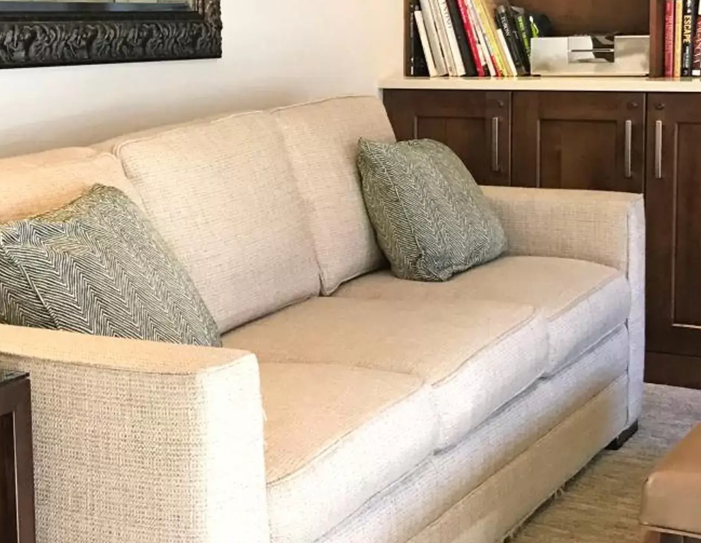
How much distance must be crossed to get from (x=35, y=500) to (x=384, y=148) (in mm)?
1591

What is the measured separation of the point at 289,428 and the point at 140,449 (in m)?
0.33

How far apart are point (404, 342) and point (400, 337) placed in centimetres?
4

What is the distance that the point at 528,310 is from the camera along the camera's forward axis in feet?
9.21

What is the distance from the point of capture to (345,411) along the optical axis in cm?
213

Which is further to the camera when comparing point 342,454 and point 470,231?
point 470,231

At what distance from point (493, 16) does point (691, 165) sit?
2.76ft

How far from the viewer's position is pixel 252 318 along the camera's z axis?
2.80 meters

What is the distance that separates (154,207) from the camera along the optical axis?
256cm

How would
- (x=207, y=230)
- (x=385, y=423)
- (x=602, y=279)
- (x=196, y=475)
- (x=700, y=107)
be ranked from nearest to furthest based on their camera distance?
(x=196, y=475) → (x=385, y=423) → (x=207, y=230) → (x=602, y=279) → (x=700, y=107)

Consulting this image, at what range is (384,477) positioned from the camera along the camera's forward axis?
2134 mm

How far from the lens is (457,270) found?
3190mm

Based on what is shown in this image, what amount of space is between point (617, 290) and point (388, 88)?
1.30m

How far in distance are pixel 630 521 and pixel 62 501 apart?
1420 mm

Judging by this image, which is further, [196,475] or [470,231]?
[470,231]

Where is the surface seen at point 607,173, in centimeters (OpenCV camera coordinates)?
(74, -28, 393)

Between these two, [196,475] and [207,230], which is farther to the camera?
[207,230]

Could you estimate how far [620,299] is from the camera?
3.23 m

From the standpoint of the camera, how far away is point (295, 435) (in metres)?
2.02

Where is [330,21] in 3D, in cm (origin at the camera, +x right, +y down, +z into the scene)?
(-6, -73, 395)

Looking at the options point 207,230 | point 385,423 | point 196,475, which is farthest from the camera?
point 207,230

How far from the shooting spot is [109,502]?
5.94ft

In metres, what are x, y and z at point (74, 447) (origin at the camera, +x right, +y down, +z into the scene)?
(-0.36, 0.23, 1.82)
